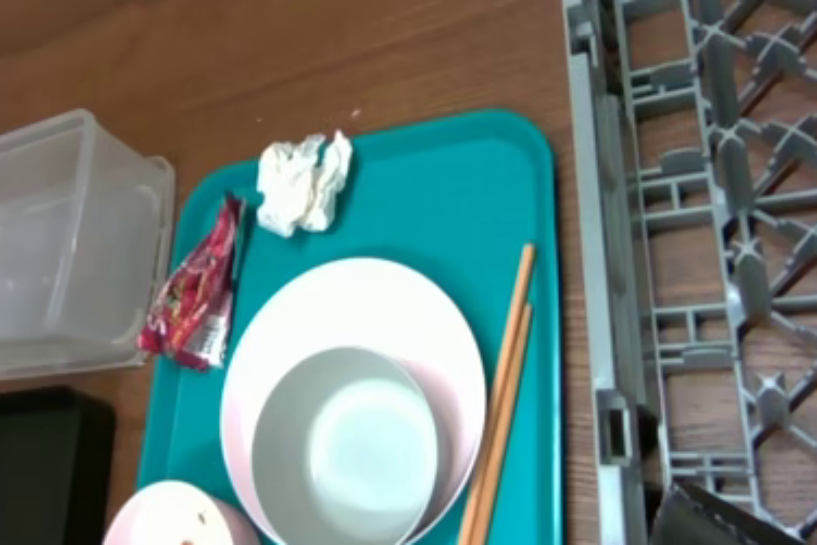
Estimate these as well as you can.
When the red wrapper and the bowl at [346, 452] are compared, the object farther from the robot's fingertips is the red wrapper.
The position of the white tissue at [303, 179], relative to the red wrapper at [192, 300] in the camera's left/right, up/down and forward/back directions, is 3.2 inches to the right, 3.4 inches up and 0.9 inches back.
